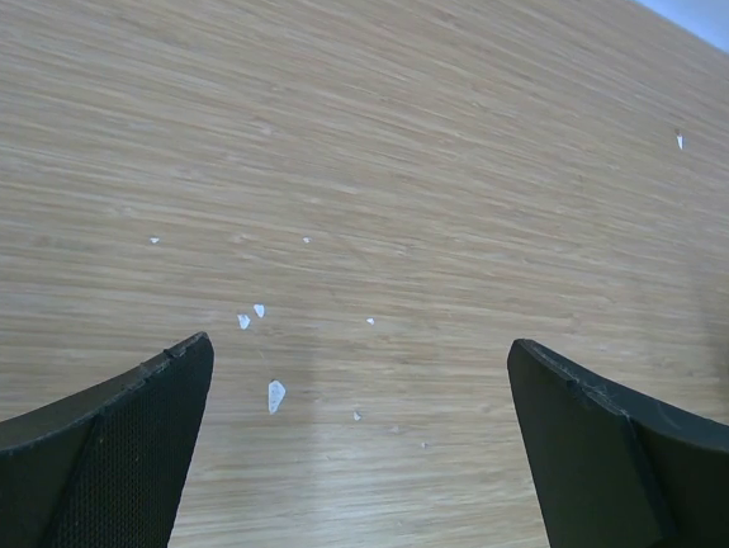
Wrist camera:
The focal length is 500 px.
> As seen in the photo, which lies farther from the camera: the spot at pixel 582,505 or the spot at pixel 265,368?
the spot at pixel 265,368
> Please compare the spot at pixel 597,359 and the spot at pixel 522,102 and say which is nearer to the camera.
the spot at pixel 597,359
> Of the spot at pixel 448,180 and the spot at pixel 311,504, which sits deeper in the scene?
the spot at pixel 448,180
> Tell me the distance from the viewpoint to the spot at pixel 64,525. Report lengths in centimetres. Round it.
7 centimeters
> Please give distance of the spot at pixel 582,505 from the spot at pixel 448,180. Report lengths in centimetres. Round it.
28 centimeters
